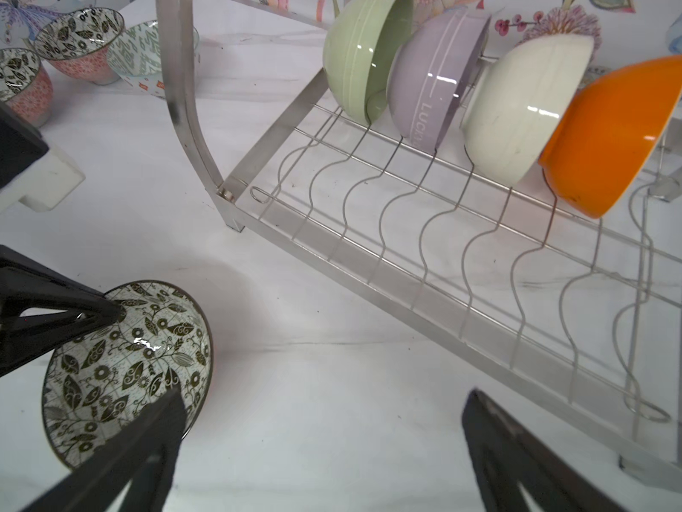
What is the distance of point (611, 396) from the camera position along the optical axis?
0.822ft

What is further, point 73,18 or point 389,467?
point 73,18

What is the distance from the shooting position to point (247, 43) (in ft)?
1.440

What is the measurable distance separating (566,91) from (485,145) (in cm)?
5.8

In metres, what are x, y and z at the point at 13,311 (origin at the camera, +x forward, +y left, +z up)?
(0.149, 0.184, -0.029)

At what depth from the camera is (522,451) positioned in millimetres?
74

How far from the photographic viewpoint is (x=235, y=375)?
246mm

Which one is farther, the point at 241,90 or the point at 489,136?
the point at 241,90

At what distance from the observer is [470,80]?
273 millimetres

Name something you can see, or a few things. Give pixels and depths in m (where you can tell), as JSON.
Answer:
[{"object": "dark-patterned bowl", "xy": [131, 364], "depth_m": 0.234}, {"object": "orange bowl", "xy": [614, 133], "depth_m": 0.211}, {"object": "green bowl", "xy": [361, 53], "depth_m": 0.241}, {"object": "dish rack", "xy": [365, 253]}, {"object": "lavender bowl", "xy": [432, 76], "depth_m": 0.229}, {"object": "cream bowl", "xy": [520, 111], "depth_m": 0.219}]

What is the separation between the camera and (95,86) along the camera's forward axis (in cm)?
39.4

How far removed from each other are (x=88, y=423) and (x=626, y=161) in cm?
41.8

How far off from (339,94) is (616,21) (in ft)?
1.186

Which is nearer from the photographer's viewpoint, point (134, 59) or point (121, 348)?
point (121, 348)

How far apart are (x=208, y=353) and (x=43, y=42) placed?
1.577 feet

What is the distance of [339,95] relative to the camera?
0.280 metres

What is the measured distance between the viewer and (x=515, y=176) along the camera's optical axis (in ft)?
0.809

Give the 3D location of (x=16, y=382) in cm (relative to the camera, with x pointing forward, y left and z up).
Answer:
(23.7, 28.7, -10.5)
